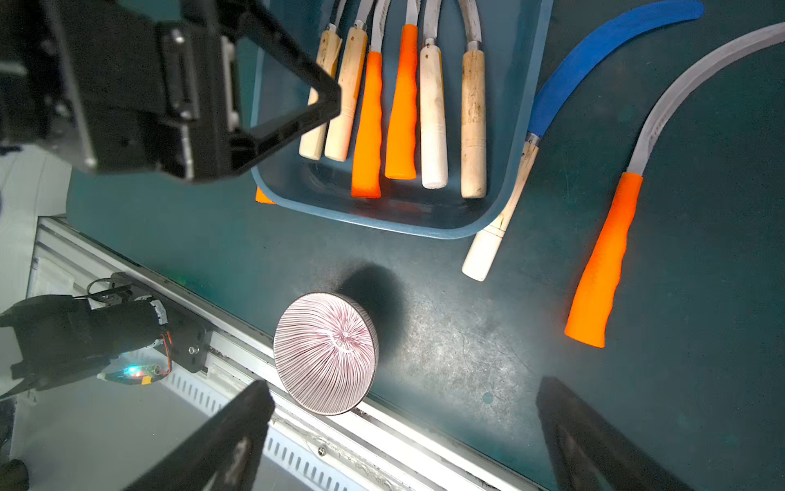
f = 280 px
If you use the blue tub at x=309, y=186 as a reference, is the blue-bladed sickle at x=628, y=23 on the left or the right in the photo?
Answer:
right
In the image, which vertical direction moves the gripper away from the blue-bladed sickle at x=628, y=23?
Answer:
down
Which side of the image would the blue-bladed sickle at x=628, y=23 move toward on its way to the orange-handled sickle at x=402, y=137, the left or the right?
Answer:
left
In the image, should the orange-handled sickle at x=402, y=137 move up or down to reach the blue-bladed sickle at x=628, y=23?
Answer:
up
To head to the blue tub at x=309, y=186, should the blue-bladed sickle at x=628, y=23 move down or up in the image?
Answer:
down
